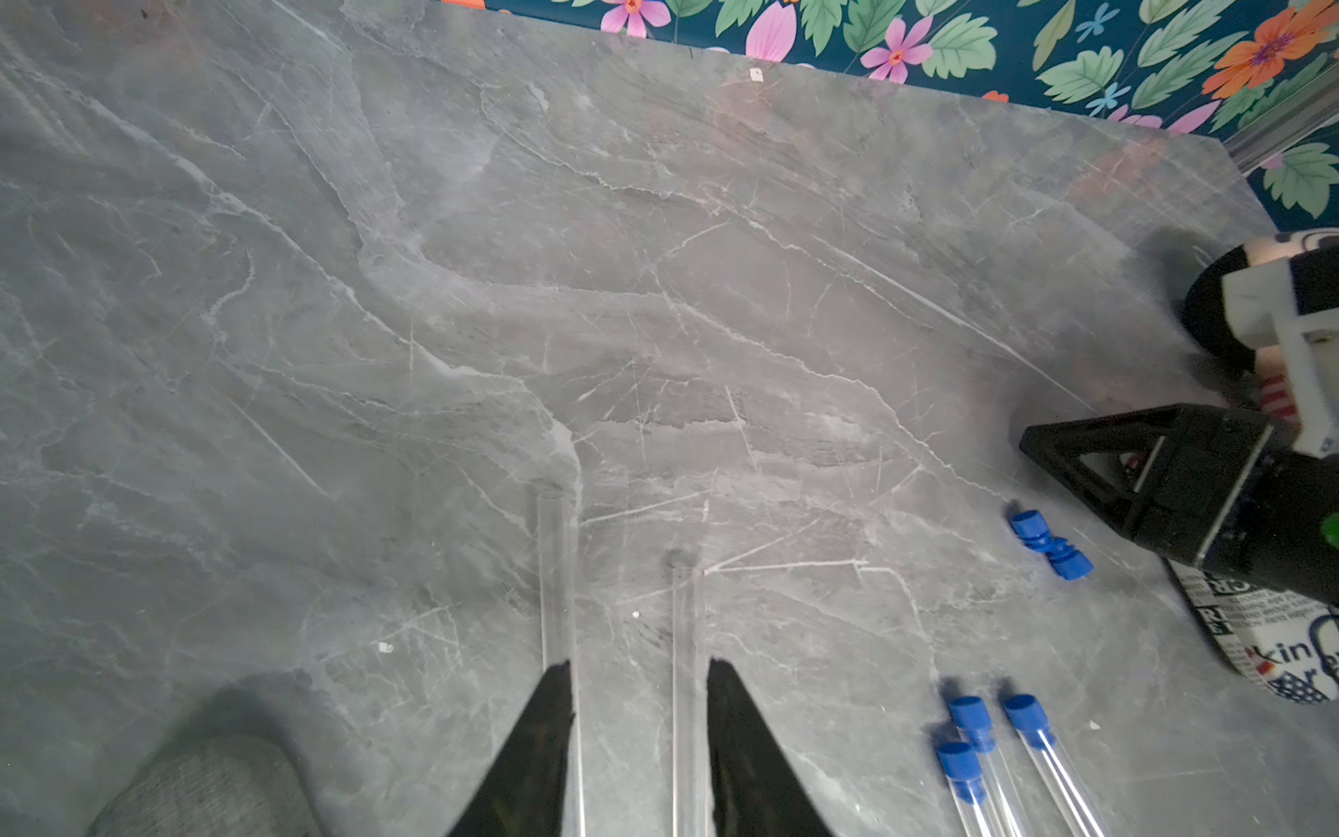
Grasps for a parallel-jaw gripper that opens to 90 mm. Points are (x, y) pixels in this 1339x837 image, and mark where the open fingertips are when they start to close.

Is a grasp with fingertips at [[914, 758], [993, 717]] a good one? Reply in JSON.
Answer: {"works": true}

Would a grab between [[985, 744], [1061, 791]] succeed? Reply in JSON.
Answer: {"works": false, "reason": "misses"}

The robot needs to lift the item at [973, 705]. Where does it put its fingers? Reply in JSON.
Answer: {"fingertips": [[918, 722], [996, 764]]}

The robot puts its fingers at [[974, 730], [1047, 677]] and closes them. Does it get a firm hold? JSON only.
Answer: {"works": false, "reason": "blocked"}

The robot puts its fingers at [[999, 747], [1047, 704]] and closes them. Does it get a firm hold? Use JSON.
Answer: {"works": true}

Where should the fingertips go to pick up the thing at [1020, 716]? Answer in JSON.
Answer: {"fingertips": [[998, 742], [1045, 703]]}

